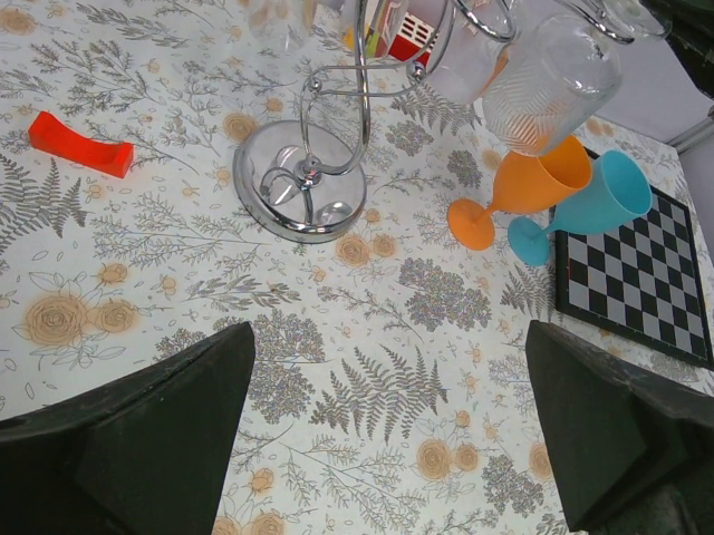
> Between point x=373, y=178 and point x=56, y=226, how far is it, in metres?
Approximately 0.327 m
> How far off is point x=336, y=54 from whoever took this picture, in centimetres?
Approximately 64.4 cm
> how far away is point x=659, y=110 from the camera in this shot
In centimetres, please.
Approximately 86.5 cm
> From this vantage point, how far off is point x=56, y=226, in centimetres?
Approximately 43.2 cm
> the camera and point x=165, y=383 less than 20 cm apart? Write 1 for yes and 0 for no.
1
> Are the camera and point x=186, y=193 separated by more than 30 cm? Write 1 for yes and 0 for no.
1
